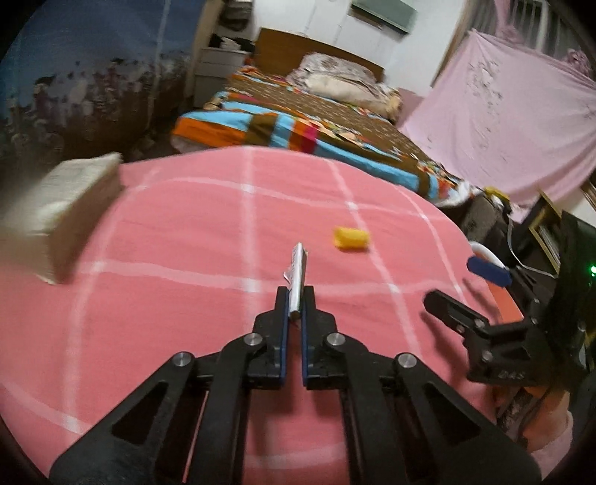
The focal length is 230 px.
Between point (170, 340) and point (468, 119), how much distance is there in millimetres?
1745

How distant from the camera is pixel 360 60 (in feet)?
5.920

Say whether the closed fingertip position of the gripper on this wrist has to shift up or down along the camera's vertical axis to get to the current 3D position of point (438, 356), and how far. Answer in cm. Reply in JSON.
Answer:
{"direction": "down", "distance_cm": 5.0}

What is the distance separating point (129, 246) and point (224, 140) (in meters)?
0.453

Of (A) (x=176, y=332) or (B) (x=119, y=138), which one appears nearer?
(A) (x=176, y=332)

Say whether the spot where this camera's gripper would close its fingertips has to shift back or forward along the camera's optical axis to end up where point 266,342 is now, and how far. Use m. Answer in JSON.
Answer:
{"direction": "back", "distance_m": 0.053}

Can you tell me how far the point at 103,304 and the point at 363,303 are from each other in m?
0.163

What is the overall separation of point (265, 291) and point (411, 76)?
244.2 cm

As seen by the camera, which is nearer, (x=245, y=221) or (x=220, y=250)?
(x=220, y=250)

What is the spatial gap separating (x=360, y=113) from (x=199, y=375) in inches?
72.57

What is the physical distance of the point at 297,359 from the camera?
10.7 cm

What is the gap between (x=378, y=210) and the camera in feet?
0.760

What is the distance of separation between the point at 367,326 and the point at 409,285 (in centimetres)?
6.1

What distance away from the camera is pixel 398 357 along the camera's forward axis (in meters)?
0.065

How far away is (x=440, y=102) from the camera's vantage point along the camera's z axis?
4.061 ft

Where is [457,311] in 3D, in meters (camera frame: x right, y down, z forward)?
(0.107, 0.048, 0.115)

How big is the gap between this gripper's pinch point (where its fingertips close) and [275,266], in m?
0.026

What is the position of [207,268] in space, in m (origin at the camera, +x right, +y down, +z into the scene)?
(-0.052, 0.018, 0.131)

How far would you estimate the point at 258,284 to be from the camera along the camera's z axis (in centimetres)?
13.4

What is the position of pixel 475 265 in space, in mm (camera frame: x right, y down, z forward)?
(188, 29, 181)

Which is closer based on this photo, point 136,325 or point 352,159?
point 136,325

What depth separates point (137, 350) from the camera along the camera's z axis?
0.276ft

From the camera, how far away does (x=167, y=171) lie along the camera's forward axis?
7.88 inches

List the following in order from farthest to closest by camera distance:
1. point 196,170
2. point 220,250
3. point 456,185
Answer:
1. point 456,185
2. point 196,170
3. point 220,250

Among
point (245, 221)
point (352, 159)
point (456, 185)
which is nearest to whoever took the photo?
point (245, 221)

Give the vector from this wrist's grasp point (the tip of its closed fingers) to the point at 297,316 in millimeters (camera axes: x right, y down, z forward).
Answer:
(2, 1, -30)

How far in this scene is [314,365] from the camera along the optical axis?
0.225 ft
